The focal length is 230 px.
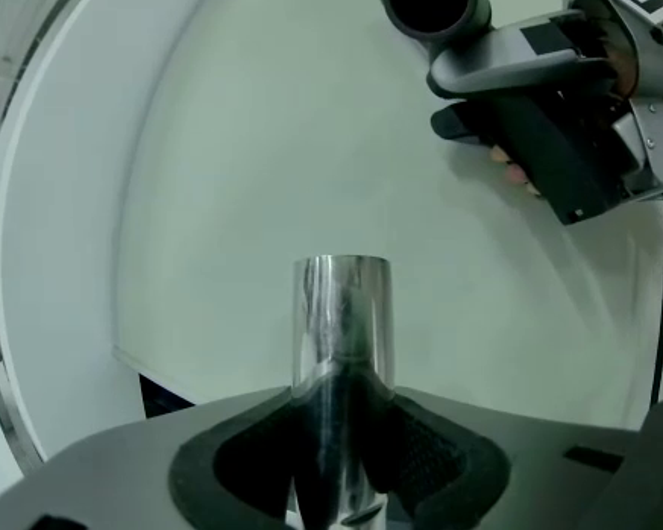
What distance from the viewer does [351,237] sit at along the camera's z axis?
22.2 cm

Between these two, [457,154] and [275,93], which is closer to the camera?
[457,154]

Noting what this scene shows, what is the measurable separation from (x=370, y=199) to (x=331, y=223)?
0.046m

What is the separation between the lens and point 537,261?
0.596ft

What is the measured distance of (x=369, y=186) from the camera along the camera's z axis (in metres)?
0.220

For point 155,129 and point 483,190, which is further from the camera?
point 155,129

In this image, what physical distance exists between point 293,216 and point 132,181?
0.298 meters

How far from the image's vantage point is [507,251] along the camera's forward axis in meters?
0.189

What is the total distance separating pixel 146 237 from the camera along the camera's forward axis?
28.5cm

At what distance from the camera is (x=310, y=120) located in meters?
0.236

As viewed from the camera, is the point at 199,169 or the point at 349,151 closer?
the point at 349,151

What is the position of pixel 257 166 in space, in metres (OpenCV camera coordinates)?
(-0.085, -0.113, 0.247)

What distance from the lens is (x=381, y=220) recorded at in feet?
0.710

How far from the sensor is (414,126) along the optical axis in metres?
0.211

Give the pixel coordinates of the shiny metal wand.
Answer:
[343,309]

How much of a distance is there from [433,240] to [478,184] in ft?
0.245

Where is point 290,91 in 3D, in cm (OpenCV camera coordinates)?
(-5.1, -21.2, 24.3)

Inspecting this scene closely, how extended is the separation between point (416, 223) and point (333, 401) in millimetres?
179
